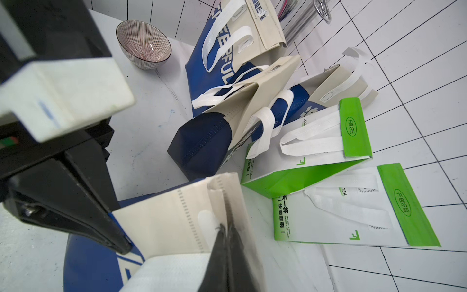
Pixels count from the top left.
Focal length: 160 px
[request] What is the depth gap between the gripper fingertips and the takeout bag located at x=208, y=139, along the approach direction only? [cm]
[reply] 18.2
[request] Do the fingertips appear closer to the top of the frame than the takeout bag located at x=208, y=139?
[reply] no
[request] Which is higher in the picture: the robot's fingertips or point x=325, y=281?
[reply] the robot's fingertips
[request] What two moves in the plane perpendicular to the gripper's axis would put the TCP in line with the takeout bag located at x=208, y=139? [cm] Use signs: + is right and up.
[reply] -3.3, -2.3
